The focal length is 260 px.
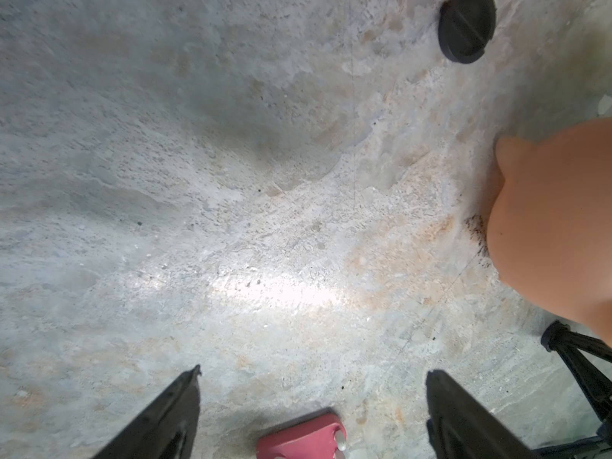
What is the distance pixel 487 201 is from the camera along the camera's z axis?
196 mm

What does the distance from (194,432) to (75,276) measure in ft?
0.330

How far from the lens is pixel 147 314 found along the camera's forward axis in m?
0.150

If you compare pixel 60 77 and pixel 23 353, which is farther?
pixel 23 353

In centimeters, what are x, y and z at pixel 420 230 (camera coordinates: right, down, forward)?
(8.4, 0.1, 18.6)

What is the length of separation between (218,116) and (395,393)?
0.843ft

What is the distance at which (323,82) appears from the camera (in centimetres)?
13.7

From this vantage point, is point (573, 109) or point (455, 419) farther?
point (573, 109)

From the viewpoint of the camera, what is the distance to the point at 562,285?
0.140m

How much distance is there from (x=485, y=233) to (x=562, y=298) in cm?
7.2

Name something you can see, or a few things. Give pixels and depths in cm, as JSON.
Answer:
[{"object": "peach piggy bank", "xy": [586, 222], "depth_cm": 12.9}, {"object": "loose black plug", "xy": [466, 30], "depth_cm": 14.6}]

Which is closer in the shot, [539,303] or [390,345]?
[539,303]

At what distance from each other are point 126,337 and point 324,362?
13.4 cm

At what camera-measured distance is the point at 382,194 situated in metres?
0.168

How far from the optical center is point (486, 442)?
0.061m

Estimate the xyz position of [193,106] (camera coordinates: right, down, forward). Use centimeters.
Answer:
(-5.4, -5.5, 12.6)

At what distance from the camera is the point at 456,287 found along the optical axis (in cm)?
21.6

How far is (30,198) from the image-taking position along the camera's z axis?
0.120 m
